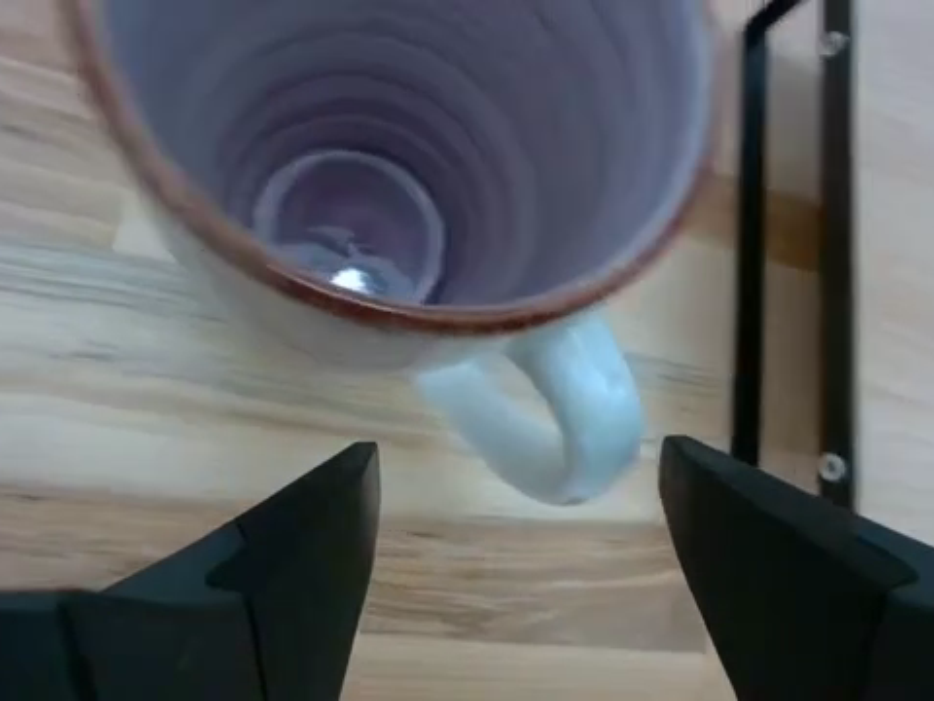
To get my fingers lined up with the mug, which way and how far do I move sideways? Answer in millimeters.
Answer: My estimate is 31 mm to the left.
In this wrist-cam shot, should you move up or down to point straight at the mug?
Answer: Direction: up.
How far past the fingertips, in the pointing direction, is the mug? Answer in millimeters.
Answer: Approximately 70 mm.
